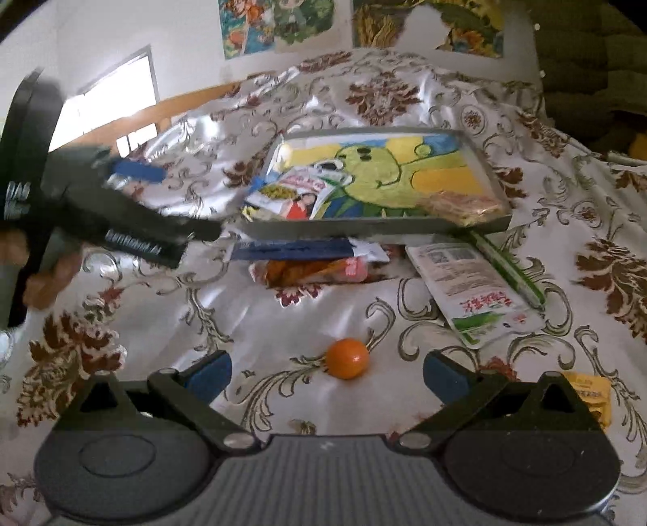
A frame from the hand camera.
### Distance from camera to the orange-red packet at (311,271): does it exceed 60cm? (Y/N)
N

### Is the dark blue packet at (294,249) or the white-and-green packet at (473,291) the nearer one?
the white-and-green packet

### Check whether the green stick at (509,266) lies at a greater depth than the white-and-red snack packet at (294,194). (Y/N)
N

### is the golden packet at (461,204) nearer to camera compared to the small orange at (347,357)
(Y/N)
N

